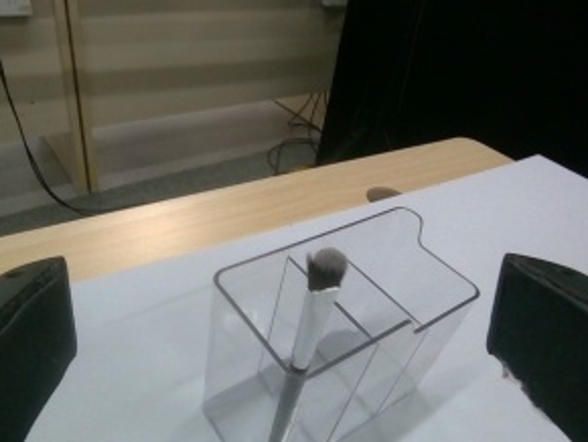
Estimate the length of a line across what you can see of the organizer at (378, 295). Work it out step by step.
Physical size ≈ 15.1 cm
Opposite edges: (203, 409), (429, 251)
Size in pixels = √((429 − 203)² + (409 − 251)²) = 276 px
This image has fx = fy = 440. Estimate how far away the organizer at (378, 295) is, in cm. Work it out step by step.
Depth = focal length × physical size ÷ size in pixels = 440 × 15.1 ÷ 276 = 24.1 cm
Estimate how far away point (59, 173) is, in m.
1.61
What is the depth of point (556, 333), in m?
0.07
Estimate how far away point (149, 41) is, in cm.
133.2
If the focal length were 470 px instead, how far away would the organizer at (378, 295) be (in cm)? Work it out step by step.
Depth = focal length × physical size ÷ size in pixels = 470 × 15.1 ÷ 276 = 25.7 cm
